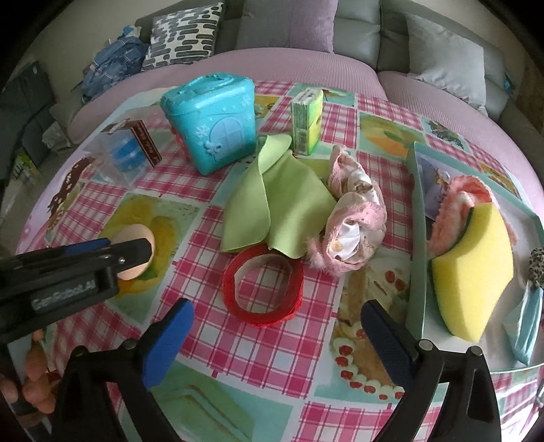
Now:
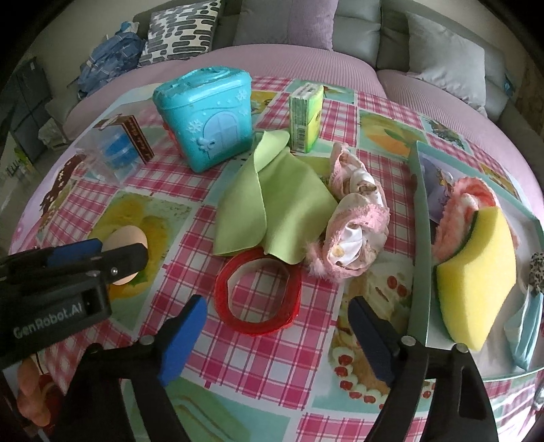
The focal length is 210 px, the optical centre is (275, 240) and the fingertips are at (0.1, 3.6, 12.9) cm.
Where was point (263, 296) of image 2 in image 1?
[268, 290]
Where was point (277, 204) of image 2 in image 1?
[280, 205]
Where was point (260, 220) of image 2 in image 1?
[264, 219]
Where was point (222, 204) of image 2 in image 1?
[229, 204]
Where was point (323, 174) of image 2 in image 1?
[323, 176]
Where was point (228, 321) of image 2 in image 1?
[235, 313]
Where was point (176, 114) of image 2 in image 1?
[183, 120]
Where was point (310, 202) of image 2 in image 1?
[311, 201]
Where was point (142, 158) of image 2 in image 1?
[150, 161]
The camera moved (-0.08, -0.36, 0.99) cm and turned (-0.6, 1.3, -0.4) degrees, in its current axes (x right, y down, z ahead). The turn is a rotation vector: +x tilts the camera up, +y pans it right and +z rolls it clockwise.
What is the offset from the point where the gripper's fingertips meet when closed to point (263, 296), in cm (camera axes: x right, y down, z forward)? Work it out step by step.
Same point in image 1: (268, 290)
Lens distortion: small
With the camera's turn undone = (268, 290) rotated by (0.6, -1.3, 0.4) degrees = (263, 288)
Disparity in y = 288 - 296 = -8 px, too small to triangulate
Depth ≈ 13.3 cm
Right of the camera ≈ -0.8 cm
Down from the camera ≈ 3.7 cm
From the fingertips = (right, down, depth) - fingertips = (-0.8, 3.7, 13.3) - (0.1, 3.6, 12.9) = (-0.9, 0.1, 0.4) cm
Between the fingers? yes
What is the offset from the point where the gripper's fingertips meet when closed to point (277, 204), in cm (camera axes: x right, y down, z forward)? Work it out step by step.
Same point in image 1: (280, 205)
Lens distortion: small
With the camera's turn undone = (280, 205) rotated by (0.6, -1.3, 0.4) degrees = (275, 203)
Disparity in x = 275 - 277 = -2 px, too small to triangulate
Depth ≈ 12.6 cm
Right of the camera = (x - centre x) × depth / focal length = (277 - 275) × 12.6 / 210 = 0.1 cm
Down from the camera = (y - centre y) × depth / focal length = (204 - 240) × 12.6 / 210 = -2.2 cm
From the fingertips = (right, down, depth) - fingertips = (0.1, -2.2, 12.6) - (0.1, 3.6, 12.9) = (0.0, -5.8, -0.3) cm
Between the fingers? no
